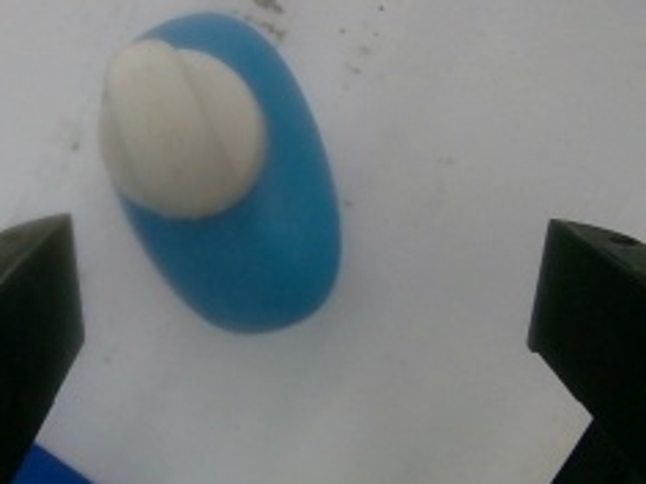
The image puts the matt white cap located at [184, 132] at a depth of 11 centimeters.
Point [338, 351] has a depth from the camera of 30 centimeters.
The estimated distance from the matt white cap located at [184, 132] to the blue bottle located at [255, 242] is 4 centimeters.
Of point [335, 159] and the blue bottle located at [255, 242], the one farther from the camera is point [335, 159].
From the viewpoint of this photo, point [559, 463] is 31 centimeters away.
The distance between the lens and point [515, 64] is 30 centimeters.
Point [365, 460] sits 31 centimeters from the camera.
